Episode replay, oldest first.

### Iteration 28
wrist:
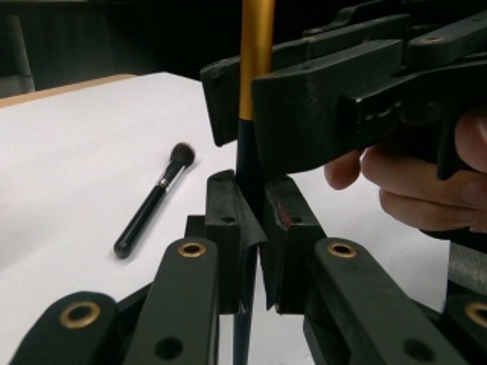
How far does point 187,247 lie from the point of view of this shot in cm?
6.9 cm


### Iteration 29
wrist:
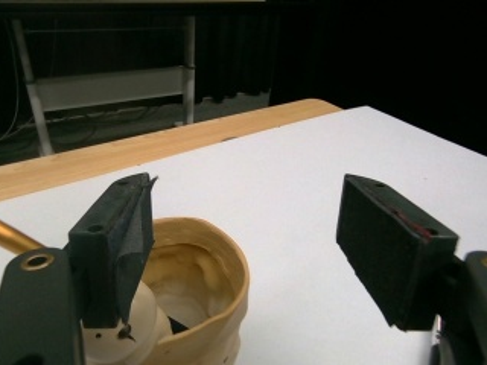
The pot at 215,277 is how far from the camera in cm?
17.3 cm


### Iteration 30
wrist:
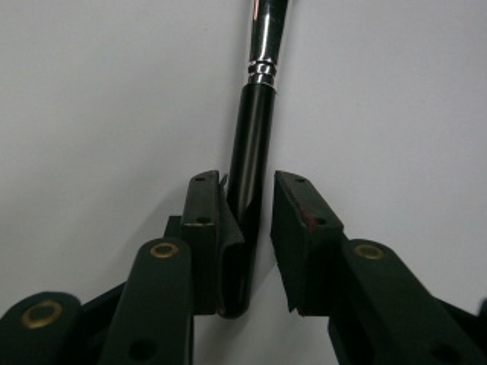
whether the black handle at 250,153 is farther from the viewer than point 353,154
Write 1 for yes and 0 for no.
0

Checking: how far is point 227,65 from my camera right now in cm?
12.5 cm

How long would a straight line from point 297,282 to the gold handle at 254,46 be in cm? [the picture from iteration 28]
5.2 cm

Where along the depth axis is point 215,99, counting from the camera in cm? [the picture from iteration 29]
229.4 cm

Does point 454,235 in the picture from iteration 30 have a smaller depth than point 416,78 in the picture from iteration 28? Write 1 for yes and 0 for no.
0

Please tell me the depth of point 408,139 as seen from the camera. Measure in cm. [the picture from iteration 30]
12.5 cm

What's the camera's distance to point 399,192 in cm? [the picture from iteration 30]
11.9 cm

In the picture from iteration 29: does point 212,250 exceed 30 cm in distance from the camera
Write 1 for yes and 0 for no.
0

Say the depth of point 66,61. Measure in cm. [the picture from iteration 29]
137.8 cm

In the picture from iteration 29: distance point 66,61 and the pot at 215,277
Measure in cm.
153.9 cm

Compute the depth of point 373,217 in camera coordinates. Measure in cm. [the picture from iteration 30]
11.6 cm

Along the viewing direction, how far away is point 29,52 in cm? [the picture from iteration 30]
11.8 cm

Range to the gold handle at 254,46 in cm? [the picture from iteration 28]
6.9 cm

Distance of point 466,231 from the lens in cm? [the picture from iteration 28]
16.4 cm

